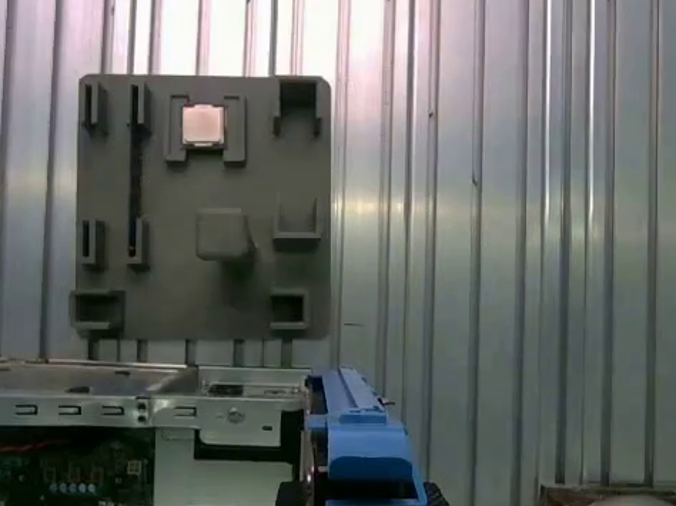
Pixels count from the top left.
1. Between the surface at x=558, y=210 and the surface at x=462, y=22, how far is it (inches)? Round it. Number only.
7
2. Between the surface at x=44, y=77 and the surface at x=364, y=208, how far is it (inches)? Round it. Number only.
11
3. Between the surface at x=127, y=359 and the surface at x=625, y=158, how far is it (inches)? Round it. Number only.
18
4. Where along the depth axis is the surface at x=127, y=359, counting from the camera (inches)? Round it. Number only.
18
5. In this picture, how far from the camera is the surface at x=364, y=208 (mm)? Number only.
485
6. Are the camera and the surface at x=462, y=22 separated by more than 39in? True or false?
false
